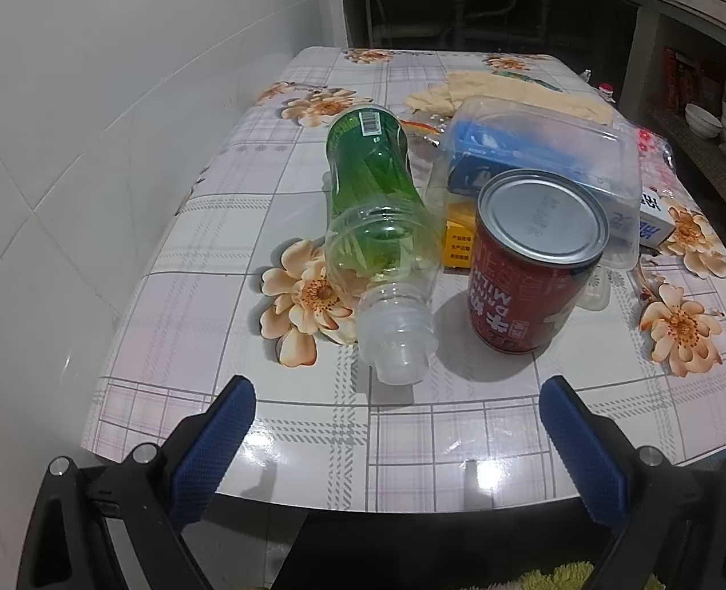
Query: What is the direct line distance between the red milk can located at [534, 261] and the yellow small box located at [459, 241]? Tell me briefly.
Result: Estimated: 9.9 cm.
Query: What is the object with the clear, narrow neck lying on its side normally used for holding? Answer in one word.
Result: Drinks
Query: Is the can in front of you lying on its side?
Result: No, it's standing upright.
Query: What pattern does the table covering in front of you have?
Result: It has a plaid pattern with large orange and cream flowers.
